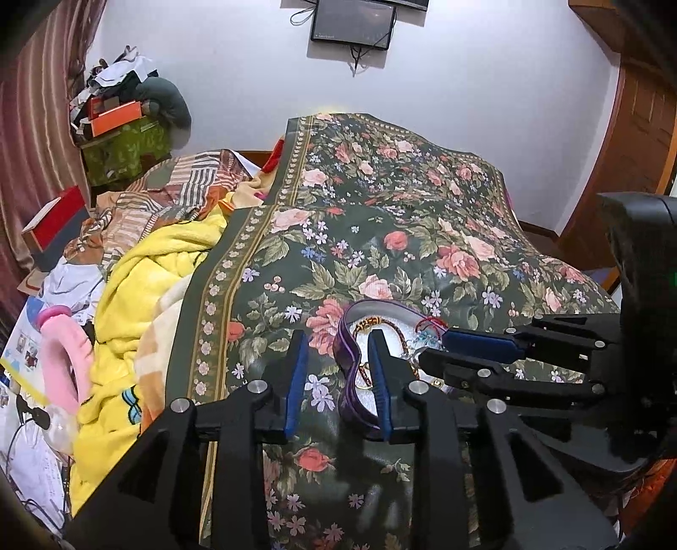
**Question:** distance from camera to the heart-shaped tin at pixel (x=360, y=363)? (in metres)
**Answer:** Its depth is about 0.169 metres.

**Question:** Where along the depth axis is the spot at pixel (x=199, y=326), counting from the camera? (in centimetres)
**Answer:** 20.8 centimetres.

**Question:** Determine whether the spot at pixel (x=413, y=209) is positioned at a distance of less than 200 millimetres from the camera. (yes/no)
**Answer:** no

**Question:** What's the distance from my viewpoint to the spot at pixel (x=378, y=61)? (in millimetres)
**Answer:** Roughly 1036 millimetres.

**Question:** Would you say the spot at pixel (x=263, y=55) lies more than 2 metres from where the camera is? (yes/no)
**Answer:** no

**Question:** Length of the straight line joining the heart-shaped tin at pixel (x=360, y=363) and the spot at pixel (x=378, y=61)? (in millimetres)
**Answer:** 1486 millimetres

